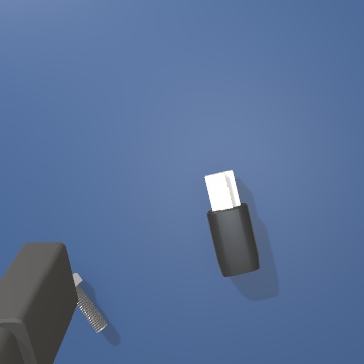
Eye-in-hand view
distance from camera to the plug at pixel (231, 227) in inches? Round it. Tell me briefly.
Roughly 8 in.
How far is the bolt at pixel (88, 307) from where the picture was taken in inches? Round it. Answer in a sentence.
It's 8 in away.
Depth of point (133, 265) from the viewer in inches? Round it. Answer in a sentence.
It's about 8 in away.
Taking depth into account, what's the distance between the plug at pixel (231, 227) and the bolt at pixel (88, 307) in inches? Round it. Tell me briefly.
Just about 3 in.
